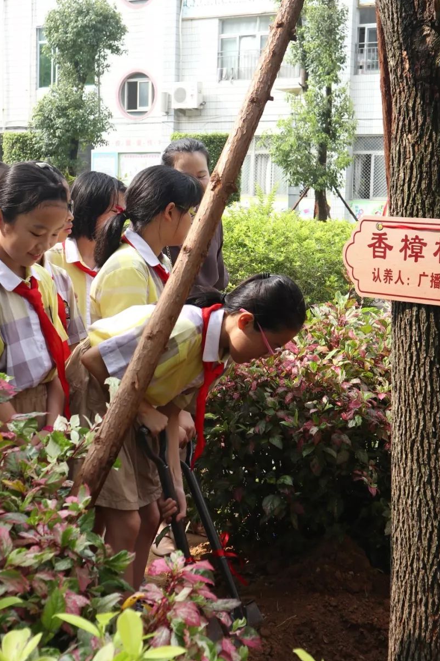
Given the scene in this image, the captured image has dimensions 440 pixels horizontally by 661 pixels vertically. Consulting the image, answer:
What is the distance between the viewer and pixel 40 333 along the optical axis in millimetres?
2578

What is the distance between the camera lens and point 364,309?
4.03 meters

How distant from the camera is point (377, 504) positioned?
3190mm

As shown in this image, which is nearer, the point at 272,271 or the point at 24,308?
the point at 24,308

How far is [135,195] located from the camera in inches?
119

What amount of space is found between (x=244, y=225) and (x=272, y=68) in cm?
792

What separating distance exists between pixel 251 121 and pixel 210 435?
1598mm

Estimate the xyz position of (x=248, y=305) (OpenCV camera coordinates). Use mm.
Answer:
(83, -75, 2490)

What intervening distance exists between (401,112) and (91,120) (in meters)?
20.1

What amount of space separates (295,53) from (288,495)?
16859 millimetres

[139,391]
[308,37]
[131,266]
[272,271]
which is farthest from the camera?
[308,37]

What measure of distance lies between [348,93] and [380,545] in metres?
18.1

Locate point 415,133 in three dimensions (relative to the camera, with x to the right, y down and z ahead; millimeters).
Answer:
(523, -527, 2252)

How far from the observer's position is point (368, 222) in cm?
229

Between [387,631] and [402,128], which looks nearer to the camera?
[402,128]

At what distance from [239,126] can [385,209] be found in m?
0.66

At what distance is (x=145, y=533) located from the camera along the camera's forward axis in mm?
2822

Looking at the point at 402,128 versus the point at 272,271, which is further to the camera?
the point at 272,271

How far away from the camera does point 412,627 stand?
2324mm

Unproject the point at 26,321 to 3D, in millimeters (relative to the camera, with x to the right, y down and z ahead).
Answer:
(-585, -28, 2542)

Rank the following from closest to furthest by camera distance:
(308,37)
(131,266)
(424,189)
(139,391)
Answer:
(139,391) → (424,189) → (131,266) → (308,37)

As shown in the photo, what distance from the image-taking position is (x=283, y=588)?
321 cm

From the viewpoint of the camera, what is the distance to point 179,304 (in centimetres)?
195
